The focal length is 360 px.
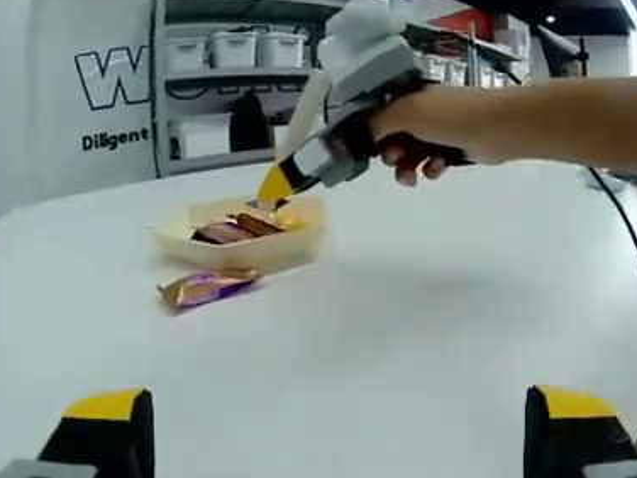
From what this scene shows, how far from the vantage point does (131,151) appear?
239.0 centimetres

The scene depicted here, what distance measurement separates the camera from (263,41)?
7.038 feet

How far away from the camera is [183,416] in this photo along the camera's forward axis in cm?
16.7

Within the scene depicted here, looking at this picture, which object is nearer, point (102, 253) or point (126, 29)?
point (102, 253)

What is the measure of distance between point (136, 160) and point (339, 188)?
7.477 ft

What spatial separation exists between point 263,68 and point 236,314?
223.0 centimetres

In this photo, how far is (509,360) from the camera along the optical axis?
19.1 cm

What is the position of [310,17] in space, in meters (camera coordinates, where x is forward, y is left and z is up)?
(2.690, 0.091, 1.916)

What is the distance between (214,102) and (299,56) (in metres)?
0.797

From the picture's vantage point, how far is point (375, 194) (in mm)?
657

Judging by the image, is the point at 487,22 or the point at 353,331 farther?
the point at 487,22

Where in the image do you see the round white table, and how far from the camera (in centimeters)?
[366, 338], 23.3 centimeters

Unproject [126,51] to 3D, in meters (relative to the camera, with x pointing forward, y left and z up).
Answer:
(2.149, 1.471, 1.396)

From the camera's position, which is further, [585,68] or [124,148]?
[124,148]

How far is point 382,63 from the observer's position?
238mm

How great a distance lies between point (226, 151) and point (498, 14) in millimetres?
4163

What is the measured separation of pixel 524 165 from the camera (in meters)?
1.058

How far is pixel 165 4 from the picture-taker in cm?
183.6
